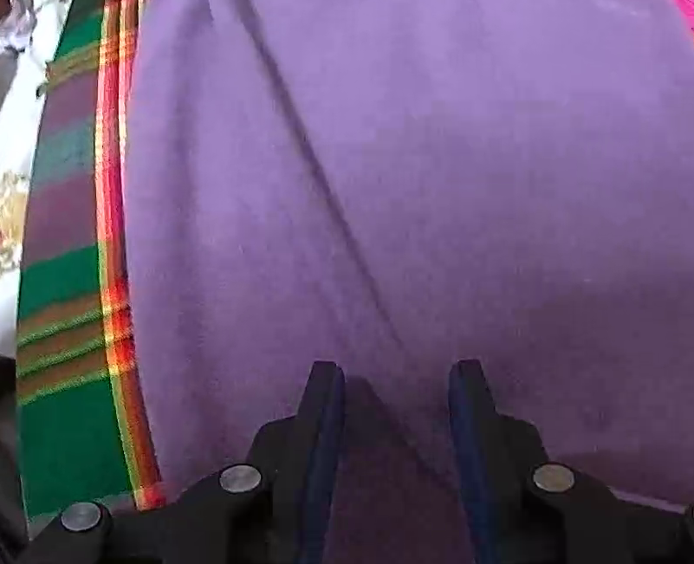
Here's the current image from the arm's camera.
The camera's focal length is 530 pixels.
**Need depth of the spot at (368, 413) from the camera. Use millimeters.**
127

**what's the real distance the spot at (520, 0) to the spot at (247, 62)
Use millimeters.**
125

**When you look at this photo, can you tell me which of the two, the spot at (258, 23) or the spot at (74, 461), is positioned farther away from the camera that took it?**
spot at (258, 23)

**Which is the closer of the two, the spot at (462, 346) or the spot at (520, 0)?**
spot at (462, 346)

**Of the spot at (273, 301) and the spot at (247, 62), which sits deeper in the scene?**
spot at (247, 62)

